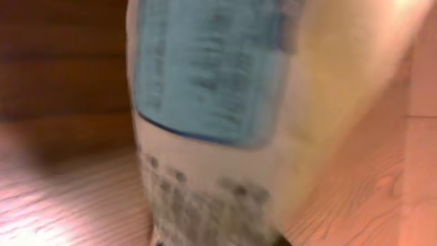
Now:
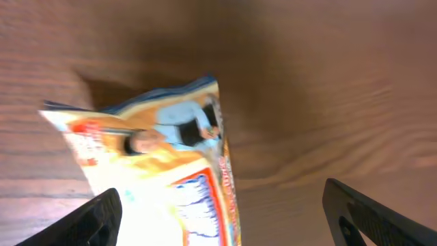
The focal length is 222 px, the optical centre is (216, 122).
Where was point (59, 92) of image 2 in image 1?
out of view
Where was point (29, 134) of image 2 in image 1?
out of view
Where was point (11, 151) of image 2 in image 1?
out of view
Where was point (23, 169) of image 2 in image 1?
out of view
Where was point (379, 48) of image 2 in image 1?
out of view
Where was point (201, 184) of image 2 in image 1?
moved
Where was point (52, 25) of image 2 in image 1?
out of view
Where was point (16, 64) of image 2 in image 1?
out of view
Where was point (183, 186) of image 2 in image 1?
moved
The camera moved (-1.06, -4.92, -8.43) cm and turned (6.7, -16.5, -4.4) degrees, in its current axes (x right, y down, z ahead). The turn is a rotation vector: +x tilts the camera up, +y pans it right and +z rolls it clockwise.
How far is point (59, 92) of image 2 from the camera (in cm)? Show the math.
Match in image 1: out of view, so can't triangulate
Depth: about 17.5 cm
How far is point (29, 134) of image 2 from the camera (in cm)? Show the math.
Match in image 1: out of view, so can't triangulate
Depth: about 16.8 cm
